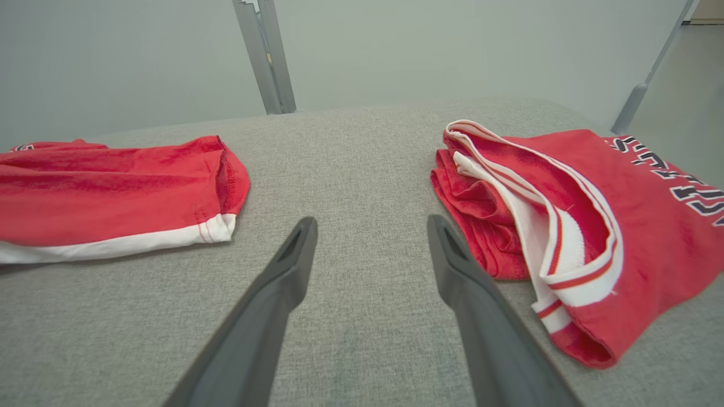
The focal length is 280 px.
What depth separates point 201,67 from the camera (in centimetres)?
59.4

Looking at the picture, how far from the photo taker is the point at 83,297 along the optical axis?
6.64 inches

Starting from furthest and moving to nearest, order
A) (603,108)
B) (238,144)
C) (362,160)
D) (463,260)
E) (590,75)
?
1. (603,108)
2. (590,75)
3. (238,144)
4. (362,160)
5. (463,260)

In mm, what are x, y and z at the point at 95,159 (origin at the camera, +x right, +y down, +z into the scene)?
(-225, -37, 227)

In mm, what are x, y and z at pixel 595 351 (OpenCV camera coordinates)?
(114, 73, 131)

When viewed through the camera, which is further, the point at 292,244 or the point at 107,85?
the point at 107,85

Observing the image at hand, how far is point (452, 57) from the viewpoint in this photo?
25.32 inches

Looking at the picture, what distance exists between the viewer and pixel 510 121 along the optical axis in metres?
0.33

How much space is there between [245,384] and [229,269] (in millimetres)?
139

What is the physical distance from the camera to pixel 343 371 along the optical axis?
0.452 ft

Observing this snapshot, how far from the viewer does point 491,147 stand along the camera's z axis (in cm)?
22.4

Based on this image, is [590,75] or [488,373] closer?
[488,373]

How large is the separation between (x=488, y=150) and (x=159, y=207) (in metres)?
0.26

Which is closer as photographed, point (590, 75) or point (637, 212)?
point (637, 212)

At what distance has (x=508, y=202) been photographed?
171 mm

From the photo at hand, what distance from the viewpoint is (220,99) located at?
644 millimetres

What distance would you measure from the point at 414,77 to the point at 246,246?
2.003 feet

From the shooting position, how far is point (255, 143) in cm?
30.3

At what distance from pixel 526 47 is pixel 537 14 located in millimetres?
67

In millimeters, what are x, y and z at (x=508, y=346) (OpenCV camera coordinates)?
(33, 32, 62)

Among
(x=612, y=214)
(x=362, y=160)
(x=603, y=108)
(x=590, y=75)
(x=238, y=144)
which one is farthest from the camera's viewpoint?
(x=603, y=108)

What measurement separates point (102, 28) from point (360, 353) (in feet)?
2.52

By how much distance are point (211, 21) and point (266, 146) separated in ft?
1.44
